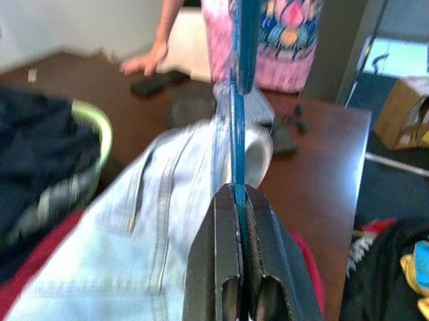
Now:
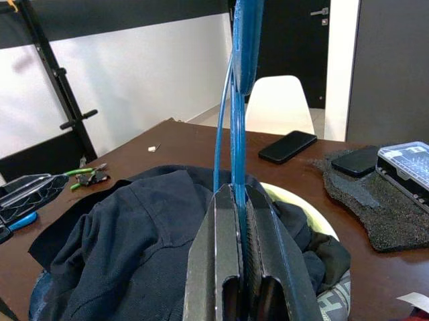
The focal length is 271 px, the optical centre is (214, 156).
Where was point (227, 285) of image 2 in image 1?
on the gripper
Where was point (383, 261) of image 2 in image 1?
hidden
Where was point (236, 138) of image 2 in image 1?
moved
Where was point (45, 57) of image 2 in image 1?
out of view
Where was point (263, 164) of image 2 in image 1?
[131, 96]
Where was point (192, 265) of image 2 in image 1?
on the gripper
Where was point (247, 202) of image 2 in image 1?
on the gripper
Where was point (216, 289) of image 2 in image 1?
on the gripper
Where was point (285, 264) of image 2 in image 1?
on the gripper
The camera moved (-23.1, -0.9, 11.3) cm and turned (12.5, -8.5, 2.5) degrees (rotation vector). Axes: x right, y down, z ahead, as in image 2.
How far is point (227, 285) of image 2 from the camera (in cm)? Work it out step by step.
Match in image 1: it moves with the camera, so can't triangulate
Estimated depth ≈ 6.5 cm
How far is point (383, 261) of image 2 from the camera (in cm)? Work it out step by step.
Match in image 1: hidden, so can't triangulate
Estimated depth ≈ 34.8 cm
